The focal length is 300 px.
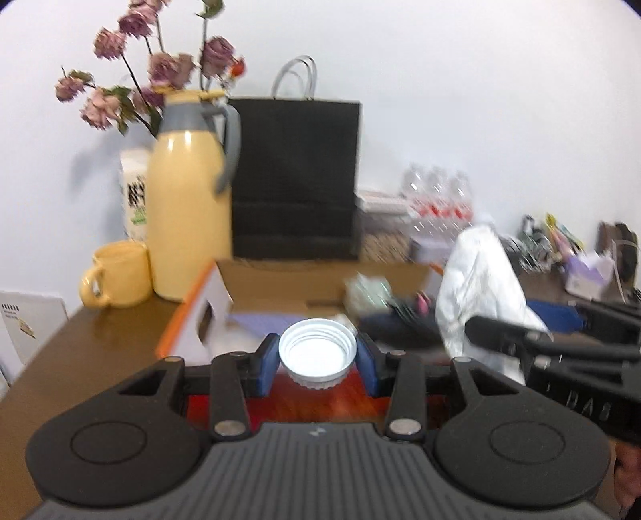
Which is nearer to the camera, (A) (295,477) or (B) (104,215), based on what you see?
(A) (295,477)

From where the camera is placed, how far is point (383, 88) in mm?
584

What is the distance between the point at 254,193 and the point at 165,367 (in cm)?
48.8

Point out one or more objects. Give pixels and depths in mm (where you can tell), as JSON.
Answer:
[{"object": "white bottle cap", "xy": [318, 350]}, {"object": "open red cardboard box", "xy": [320, 280], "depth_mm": 429}]

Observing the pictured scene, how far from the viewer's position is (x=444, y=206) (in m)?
0.65

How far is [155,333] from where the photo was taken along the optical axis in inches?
13.36

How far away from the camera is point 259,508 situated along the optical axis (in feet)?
0.12

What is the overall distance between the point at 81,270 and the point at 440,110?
3.381ft

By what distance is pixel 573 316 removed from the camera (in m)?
0.14

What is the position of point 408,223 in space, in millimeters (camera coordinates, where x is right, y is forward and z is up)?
(174, 559, 84)

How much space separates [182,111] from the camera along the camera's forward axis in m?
0.36

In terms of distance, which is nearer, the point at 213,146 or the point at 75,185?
the point at 213,146

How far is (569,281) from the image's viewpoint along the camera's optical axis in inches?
20.97

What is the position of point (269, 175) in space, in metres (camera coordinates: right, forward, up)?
(-0.091, 0.530, 0.169)

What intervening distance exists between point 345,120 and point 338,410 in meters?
0.47

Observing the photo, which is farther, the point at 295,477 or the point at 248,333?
the point at 248,333

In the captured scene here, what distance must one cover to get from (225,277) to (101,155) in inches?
20.24

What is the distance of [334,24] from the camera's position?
1.683 ft
